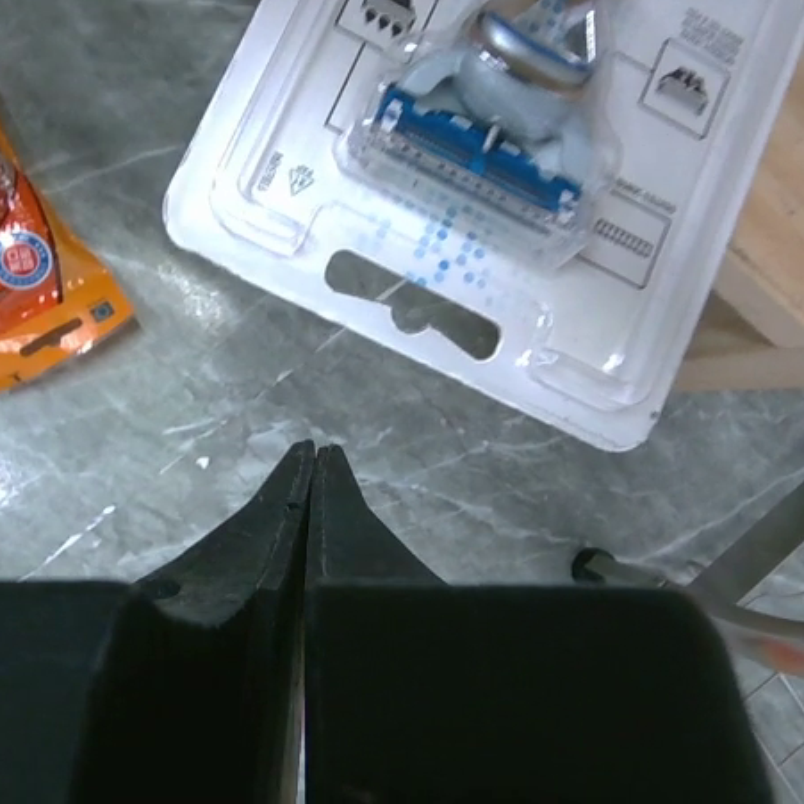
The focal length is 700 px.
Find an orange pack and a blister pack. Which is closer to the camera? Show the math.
Orange pack: at (27, 300), depth ≈ 30.6 cm
Blister pack: at (478, 154), depth ≈ 12.9 cm
Compare the depths: 12.9 < 30.6
Closer: blister pack
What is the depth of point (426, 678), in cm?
3.1
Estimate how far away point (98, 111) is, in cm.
33.5
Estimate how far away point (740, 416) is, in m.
0.386
